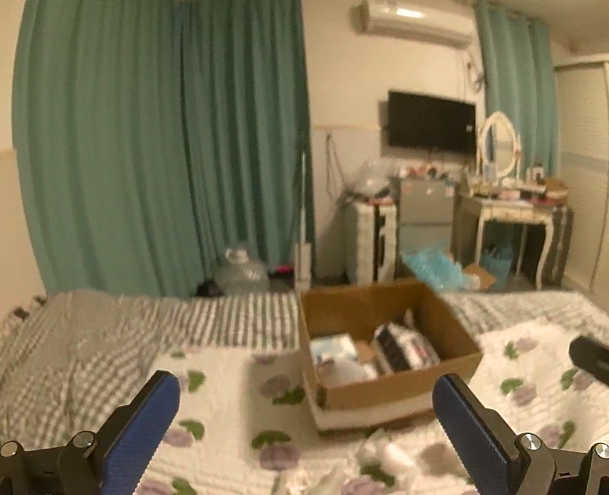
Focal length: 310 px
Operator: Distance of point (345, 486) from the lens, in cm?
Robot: 26.9
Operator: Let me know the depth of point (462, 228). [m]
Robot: 2.096
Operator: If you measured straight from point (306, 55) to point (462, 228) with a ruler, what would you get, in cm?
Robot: 173.3
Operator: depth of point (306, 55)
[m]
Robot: 1.966
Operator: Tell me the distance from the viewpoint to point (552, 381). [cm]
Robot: 33.4
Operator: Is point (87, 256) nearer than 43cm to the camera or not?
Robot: no
